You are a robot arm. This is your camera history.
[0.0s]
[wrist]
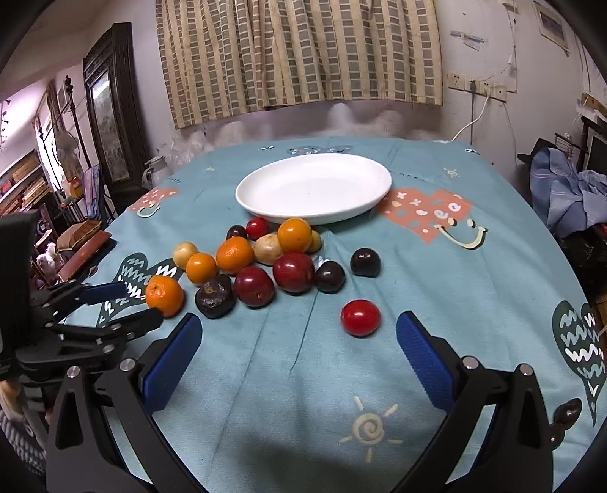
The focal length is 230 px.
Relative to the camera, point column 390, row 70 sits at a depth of 683 millimeters.
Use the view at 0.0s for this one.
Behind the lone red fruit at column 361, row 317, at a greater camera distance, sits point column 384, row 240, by 94 millimeters.
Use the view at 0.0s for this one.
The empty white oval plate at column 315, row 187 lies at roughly 400 millimeters from the camera.
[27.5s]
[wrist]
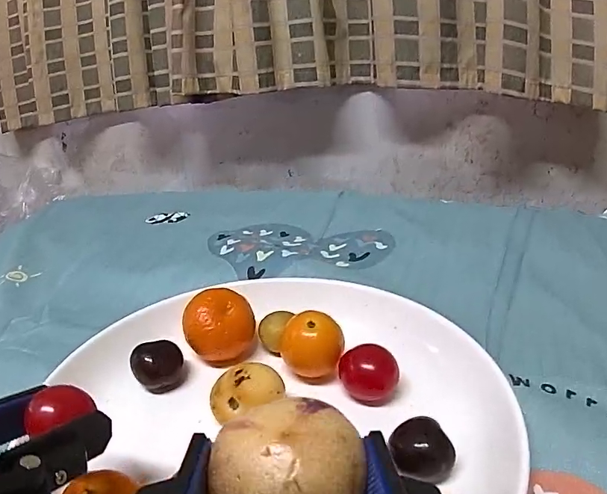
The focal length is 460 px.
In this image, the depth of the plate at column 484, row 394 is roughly 212 millimeters.
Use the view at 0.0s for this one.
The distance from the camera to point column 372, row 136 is 1024 millimeters.
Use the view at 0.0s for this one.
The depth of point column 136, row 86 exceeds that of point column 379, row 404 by 904 millimeters.
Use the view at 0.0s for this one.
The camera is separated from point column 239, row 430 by 128 millimeters.
